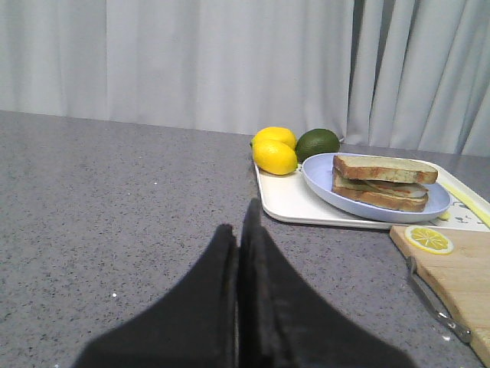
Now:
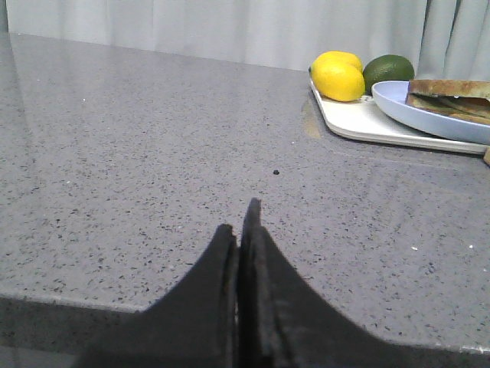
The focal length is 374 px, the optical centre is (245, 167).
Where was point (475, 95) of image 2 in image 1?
[382, 178]
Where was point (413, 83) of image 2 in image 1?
[336, 161]
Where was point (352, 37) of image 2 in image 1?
[289, 105]
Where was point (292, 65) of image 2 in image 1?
[238, 129]
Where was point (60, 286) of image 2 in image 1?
out of view
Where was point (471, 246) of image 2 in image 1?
hidden
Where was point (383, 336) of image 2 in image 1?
out of view
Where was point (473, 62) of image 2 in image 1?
[393, 124]
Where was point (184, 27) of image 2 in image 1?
[137, 97]
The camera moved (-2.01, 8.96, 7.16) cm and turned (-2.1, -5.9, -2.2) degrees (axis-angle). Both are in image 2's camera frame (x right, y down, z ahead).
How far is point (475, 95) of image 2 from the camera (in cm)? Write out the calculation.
Match in image 1: (382, 178)
Lens distortion: small
With the camera's turn undone = (382, 178) rotated by (2.1, 5.9, 2.2) degrees = (427, 171)
Parallax in y = 171 − 95 = 76 px
Pixels from centre = 171 − 167 = 4 px
Depth = (focal length × move down − pixels from centre × move ahead) / parallax = (374 × 8.96 − 4 × 7.16) / 76 = (3351.04 − 28.64) / 76 = 3322.4 / 76 = 43.7 cm
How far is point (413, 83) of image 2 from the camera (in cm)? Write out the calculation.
Match in image 1: (336, 161)
Lens distortion: small
With the camera's turn undone = (336, 161) rotated by (2.1, 5.9, 2.2) degrees = (379, 151)
Parallax in y = 151 − 83 = 68 px
Pixels from centre = 151 − 167 = -16 px
Depth = (focal length × move down − pixels from centre × move ahead) / parallax = (374 × 8.96 − (-16) × 7.16) / 68 = (3351.04 − (-114.56)) / 68 = 3465.6 / 68 = 51.0 cm
